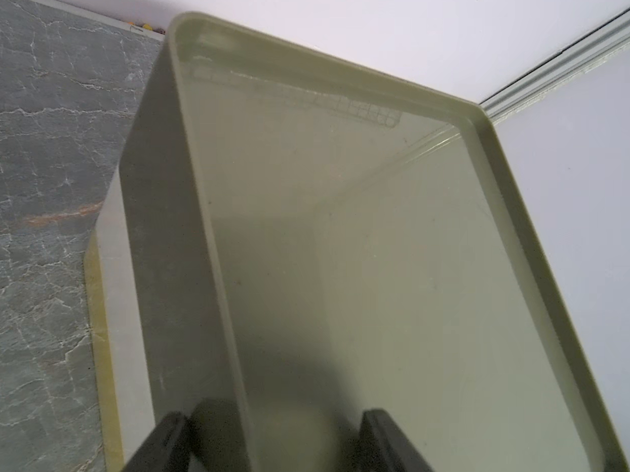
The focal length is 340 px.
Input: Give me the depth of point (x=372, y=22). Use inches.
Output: About 18.2 inches from the camera.
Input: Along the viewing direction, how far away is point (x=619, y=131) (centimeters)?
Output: It's roughly 62.6 centimeters from the lens.
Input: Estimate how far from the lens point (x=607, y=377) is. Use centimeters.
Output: Its depth is about 62.2 centimeters.
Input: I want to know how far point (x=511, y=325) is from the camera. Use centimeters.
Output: Somewhere near 17.9 centimeters.
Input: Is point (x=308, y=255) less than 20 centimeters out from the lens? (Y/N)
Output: Y
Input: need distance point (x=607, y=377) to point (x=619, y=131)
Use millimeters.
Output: My estimate is 373 millimeters.
